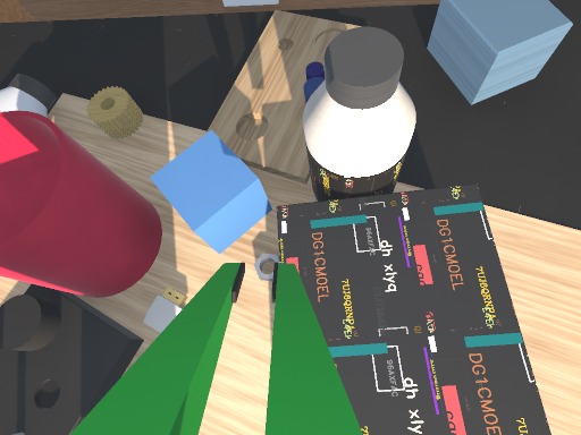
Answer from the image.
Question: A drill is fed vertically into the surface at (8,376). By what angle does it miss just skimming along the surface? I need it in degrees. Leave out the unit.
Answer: 90

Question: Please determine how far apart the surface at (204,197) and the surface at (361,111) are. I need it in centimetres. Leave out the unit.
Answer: 10.4

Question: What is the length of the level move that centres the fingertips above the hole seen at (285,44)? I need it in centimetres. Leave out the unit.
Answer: 20.5

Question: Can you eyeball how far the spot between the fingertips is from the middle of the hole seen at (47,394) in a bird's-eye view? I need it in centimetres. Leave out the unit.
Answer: 14.8

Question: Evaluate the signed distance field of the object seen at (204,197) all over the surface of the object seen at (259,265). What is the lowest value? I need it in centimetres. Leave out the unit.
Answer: 2.3

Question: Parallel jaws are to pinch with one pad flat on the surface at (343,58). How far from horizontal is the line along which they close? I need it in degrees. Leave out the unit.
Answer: 90

